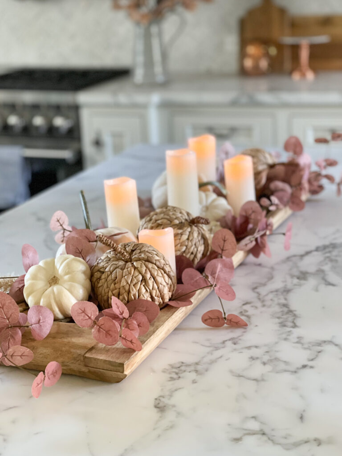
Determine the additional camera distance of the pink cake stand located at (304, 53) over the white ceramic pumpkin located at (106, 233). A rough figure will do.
The pink cake stand located at (304, 53) is farther by 2.1 m.
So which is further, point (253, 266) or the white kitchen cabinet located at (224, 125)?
the white kitchen cabinet located at (224, 125)
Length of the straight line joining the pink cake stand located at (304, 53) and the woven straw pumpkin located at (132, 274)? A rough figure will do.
I'd say 2.4 m.
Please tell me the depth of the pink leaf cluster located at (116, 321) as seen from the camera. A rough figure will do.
About 1.4 m.
